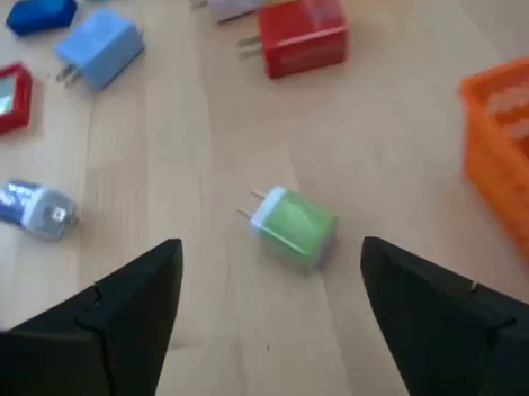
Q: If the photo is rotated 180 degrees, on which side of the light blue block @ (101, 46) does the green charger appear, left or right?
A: left
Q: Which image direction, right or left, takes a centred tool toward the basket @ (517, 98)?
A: right
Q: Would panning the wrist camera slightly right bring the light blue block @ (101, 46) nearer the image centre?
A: no
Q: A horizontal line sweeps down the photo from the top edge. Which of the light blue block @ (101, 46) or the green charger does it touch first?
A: the light blue block
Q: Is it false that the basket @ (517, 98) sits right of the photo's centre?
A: no
